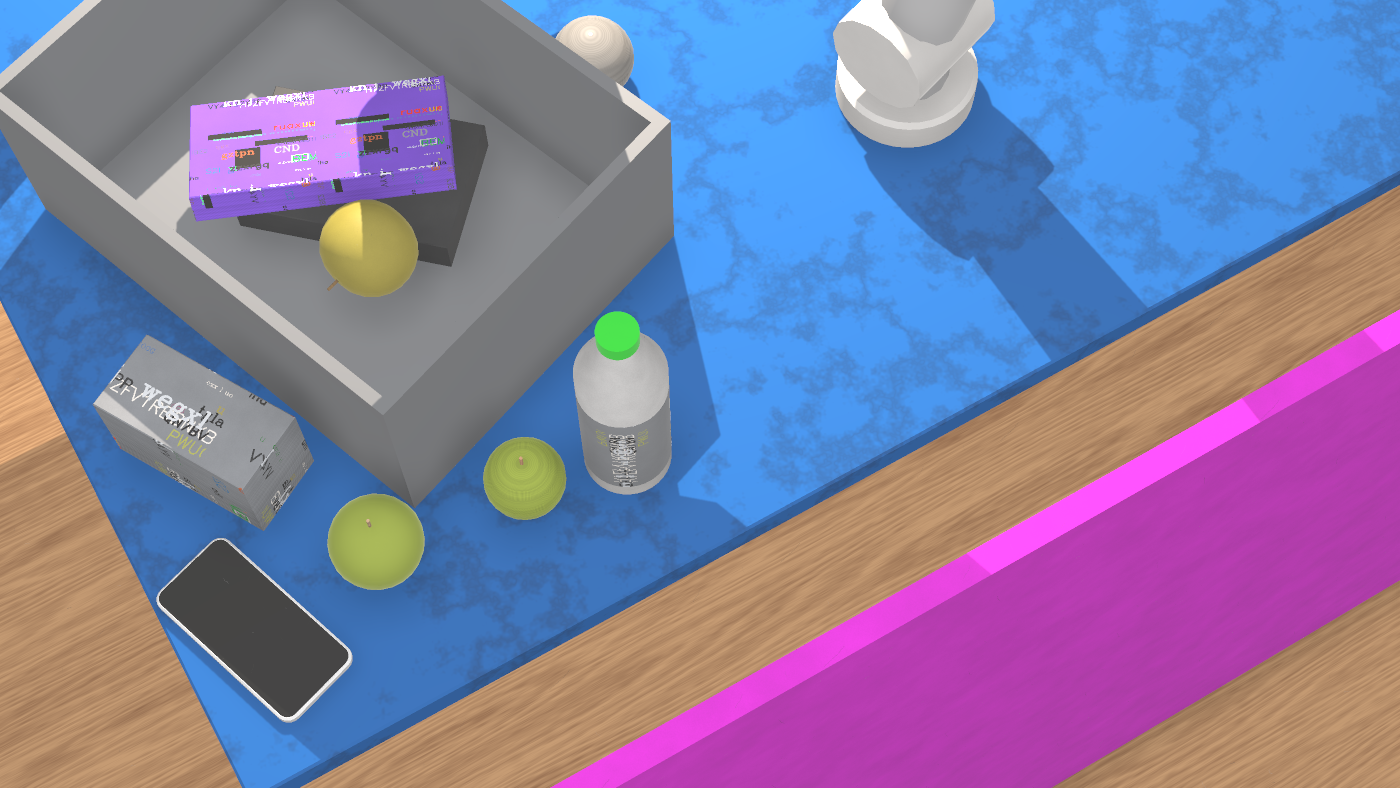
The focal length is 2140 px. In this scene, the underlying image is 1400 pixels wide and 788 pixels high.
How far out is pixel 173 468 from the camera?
156.8cm

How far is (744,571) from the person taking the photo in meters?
2.388

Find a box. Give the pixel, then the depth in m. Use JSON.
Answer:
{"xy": [320, 148], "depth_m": 1.609}

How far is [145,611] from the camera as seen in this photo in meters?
2.371

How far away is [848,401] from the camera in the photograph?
162.5 centimetres

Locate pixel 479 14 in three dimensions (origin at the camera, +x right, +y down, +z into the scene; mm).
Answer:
(-165, -283, 1595)

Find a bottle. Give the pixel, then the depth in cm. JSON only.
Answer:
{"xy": [623, 406], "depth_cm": 145.7}

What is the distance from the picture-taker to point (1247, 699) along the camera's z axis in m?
2.325

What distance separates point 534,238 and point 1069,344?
42.5 centimetres

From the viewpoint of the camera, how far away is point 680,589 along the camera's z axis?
238.0 centimetres

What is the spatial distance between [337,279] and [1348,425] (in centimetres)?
75.2

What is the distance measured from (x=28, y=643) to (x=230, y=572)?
90.1cm

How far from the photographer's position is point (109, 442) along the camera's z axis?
161.3 centimetres

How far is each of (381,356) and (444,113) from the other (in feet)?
0.629

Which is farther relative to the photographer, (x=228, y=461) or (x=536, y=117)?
(x=536, y=117)

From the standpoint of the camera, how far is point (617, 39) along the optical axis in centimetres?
169.1

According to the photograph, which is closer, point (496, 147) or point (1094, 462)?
point (496, 147)

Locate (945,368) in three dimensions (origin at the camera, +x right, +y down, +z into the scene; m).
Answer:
(0.188, -0.020, 1.636)

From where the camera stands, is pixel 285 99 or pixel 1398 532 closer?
pixel 285 99
